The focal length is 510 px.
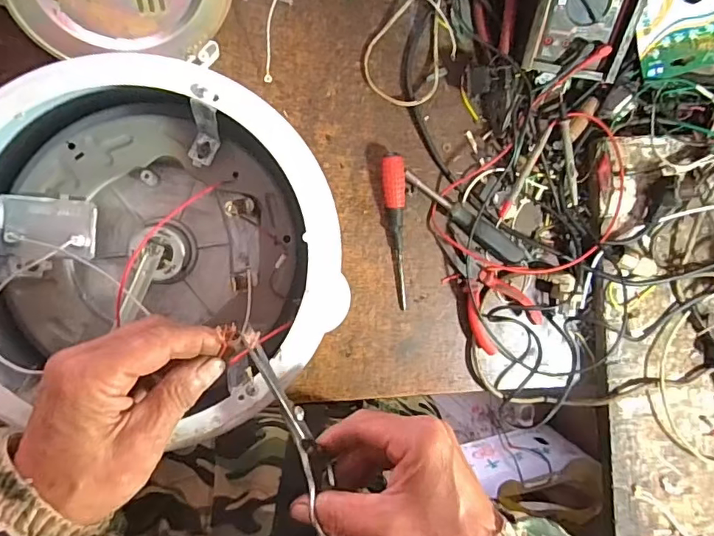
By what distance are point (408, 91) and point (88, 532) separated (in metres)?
0.461

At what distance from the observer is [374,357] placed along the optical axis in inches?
21.78

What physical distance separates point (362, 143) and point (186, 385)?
326mm

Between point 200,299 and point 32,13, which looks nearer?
point 200,299

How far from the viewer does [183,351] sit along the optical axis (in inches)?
11.52

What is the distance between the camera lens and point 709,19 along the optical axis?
506 millimetres

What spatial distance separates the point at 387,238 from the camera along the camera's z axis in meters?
0.543

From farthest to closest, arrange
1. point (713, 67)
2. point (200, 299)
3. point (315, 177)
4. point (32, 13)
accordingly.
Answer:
1. point (713, 67)
2. point (32, 13)
3. point (200, 299)
4. point (315, 177)

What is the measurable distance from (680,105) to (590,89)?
11.8cm

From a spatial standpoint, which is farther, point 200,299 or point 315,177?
point 200,299

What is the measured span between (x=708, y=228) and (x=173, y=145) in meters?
0.574

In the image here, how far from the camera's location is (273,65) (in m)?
0.510

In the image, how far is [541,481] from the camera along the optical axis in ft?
3.528

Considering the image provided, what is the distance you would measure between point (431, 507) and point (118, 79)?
0.314 meters

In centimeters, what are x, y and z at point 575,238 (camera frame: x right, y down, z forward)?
(24.4, -3.4, 55.4)

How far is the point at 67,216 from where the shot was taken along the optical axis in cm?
35.6

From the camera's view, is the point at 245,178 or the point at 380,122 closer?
the point at 245,178

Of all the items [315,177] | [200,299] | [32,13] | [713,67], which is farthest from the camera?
[713,67]

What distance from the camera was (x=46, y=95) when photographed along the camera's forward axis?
0.305 m

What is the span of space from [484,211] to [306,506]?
0.362 metres

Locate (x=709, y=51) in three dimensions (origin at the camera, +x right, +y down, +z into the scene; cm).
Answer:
(37.8, -23.3, 51.7)

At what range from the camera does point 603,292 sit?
0.556 m

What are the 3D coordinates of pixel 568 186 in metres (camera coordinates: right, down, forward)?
(0.235, -0.092, 0.548)
